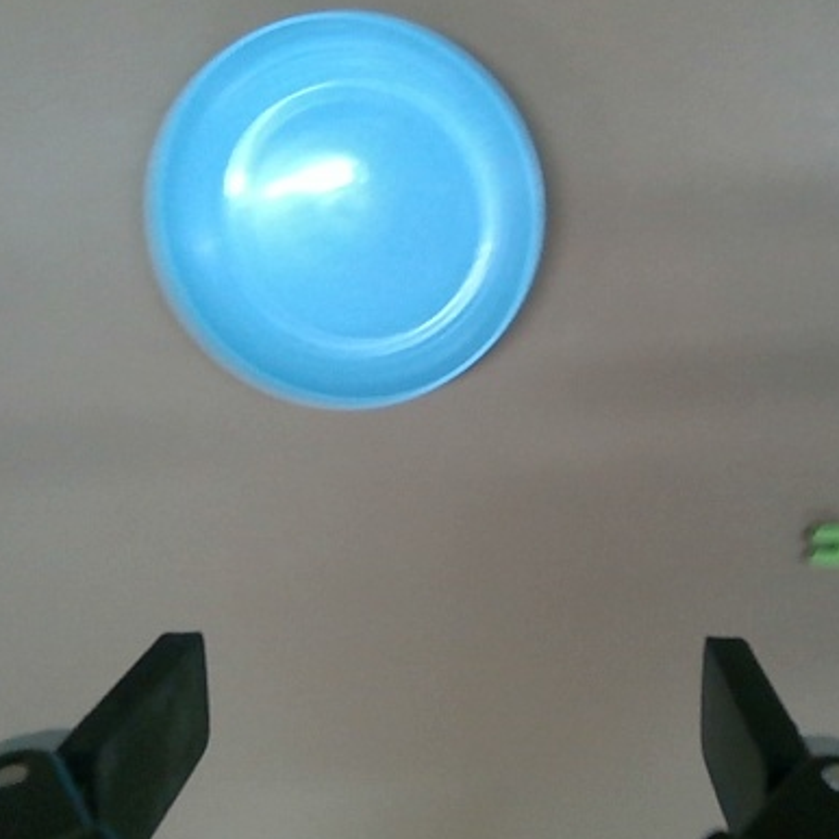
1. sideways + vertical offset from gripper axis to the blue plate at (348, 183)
left by 2.9 inches; up by 5.2 inches
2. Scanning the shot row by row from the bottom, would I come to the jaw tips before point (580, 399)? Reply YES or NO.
YES
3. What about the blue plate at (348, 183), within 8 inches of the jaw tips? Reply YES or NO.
NO
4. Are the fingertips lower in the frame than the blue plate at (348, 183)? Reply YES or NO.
YES
